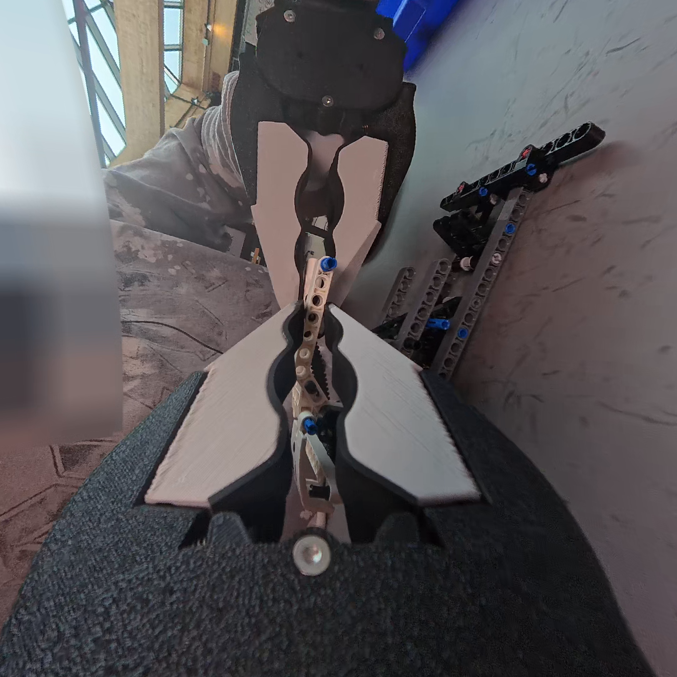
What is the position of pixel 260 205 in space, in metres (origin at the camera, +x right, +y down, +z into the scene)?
(-0.039, -0.064, 0.159)

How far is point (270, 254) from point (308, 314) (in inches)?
1.62

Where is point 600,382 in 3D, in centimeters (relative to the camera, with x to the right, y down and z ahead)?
(8.7, 1.5, 12.0)

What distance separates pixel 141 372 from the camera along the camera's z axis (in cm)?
26.7

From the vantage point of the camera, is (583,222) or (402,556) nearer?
(402,556)

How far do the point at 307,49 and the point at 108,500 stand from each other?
19.9 centimetres

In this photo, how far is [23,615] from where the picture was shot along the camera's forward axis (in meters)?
0.045

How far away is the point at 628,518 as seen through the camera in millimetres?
102

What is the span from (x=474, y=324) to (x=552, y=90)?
130 millimetres

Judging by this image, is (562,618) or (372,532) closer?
(562,618)

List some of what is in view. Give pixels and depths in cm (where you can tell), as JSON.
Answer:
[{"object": "white beam sub-assembly", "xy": [304, 354]}, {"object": "blue pin", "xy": [309, 424], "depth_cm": 13.9}, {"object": "beam assembly", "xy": [492, 259], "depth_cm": 17.7}, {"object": "tabletop", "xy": [587, 371], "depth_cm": 12.5}]

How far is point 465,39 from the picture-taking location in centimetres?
31.2

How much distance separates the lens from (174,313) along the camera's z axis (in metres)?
0.312

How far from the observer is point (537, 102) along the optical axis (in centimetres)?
19.4

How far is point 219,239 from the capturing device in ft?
1.383

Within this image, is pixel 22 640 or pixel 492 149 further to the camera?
pixel 492 149

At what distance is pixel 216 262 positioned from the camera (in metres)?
0.363

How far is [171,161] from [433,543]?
45.6cm
